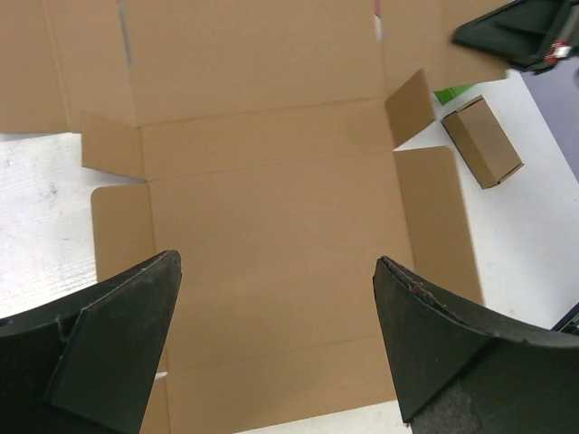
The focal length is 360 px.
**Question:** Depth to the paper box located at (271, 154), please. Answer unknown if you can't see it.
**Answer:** 355 millimetres

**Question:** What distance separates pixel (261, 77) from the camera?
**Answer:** 341 millimetres

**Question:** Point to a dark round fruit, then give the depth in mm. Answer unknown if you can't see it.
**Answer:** unknown

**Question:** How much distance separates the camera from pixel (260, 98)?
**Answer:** 347 millimetres

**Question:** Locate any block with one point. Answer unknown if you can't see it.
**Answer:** (484, 140)

